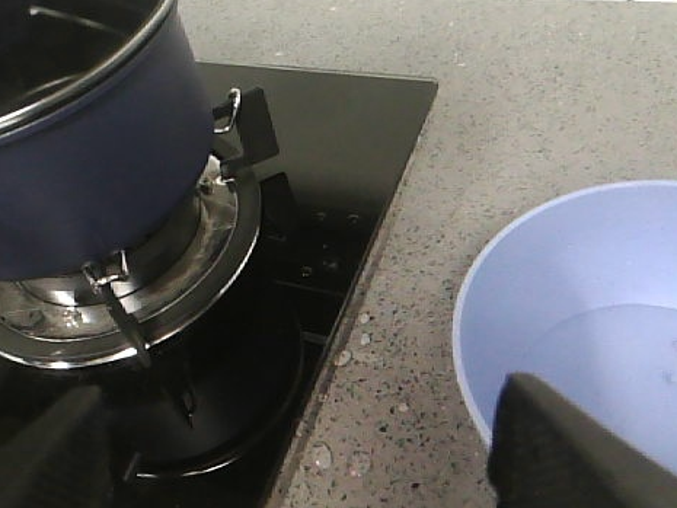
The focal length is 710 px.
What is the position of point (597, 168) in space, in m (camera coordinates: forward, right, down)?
(0.392, 0.139, -0.046)

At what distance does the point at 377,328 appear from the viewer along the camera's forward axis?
349 millimetres

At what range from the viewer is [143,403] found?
334mm

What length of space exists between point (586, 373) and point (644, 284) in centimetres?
4.5

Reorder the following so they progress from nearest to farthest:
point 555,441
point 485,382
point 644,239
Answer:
1. point 555,441
2. point 485,382
3. point 644,239

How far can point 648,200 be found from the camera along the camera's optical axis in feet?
0.944

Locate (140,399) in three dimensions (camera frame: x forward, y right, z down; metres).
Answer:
(0.336, -0.094, 0.069)

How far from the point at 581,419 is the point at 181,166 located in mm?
251

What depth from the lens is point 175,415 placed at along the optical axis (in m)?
0.328

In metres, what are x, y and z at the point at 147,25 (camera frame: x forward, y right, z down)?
(0.273, -0.074, -0.089)

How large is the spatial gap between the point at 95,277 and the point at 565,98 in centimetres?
29.0

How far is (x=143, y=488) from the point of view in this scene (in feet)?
1.010

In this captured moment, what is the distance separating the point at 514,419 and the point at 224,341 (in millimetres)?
256

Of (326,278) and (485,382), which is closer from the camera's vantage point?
(485,382)

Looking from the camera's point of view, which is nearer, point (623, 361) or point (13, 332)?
point (623, 361)

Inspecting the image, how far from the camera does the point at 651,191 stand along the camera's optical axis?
0.936 feet

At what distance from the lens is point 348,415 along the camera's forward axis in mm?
321

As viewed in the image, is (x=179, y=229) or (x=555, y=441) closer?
(x=555, y=441)

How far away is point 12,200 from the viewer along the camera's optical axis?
0.271 meters

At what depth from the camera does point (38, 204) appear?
276 millimetres

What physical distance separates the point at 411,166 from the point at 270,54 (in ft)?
0.545

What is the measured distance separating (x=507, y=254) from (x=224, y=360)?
0.473 feet

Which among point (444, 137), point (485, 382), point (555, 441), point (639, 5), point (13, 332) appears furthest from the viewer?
point (639, 5)
